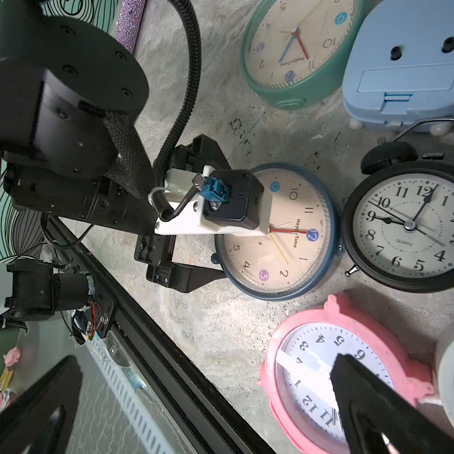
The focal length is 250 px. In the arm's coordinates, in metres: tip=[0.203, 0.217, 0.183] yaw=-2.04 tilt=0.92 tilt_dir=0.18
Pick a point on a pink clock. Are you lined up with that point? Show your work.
Pink clock: pixel (315, 356)
Where the gripper would land if it went straight down: (315, 326)
Offset right in the picture: about -0.003 m
Offset up in the picture: about -0.021 m
Picture right, in the arm's axes = (cos(yaw), sin(yaw)) = (cos(-2.04), sin(-2.04)) = (-0.452, -0.892)
Picture up, in the arm's axes = (-sin(yaw), cos(yaw)) = (0.892, -0.452)
Move = offset right * picture right + offset up * picture up = -0.003 * (-0.452, -0.892) + (-0.021) * (0.892, -0.452) = (-0.017, 0.012) m
New position = tip + move = (0.203, 0.217) + (-0.017, 0.012) = (0.186, 0.229) m
Length of the move = sqrt((-0.017)^2 + 0.012^2) = 0.021 m
Lined up (within 0.02 m)? 0.021 >= 0.02, so no
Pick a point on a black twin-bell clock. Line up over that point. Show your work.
Black twin-bell clock: pixel (417, 228)
Where the gripper would land if it went straight down: (315, 326)
Offset right in the picture: about 0.072 m
Offset up in the picture: about 0.066 m
Picture right, in the arm's axes = (cos(yaw), sin(yaw)) = (cos(-2.04), sin(-2.04)) = (-0.452, -0.892)
Picture up, in the arm's axes = (-sin(yaw), cos(yaw)) = (0.892, -0.452)
Move = offset right * picture right + offset up * picture up = 0.072 * (-0.452, -0.892) + 0.066 * (0.892, -0.452) = (0.026, -0.094) m
New position = tip + move = (0.203, 0.217) + (0.026, -0.094) = (0.229, 0.123) m
Length of the move = sqrt(0.026^2 + (-0.094)^2) = 0.098 m
Lined up already (within 0.02 m)? 0.098 >= 0.02, so no
